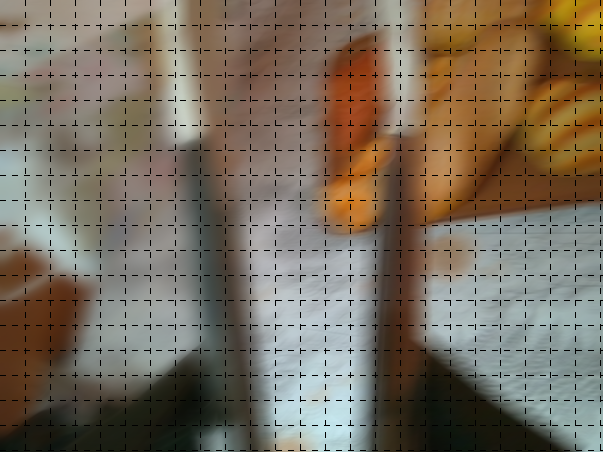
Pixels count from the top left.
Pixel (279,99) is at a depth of 554 mm.
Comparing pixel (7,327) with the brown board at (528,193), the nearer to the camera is the brown board at (528,193).
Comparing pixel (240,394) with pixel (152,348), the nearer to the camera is pixel (240,394).
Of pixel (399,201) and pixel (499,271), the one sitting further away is pixel (499,271).
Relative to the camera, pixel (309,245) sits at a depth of 453 mm.
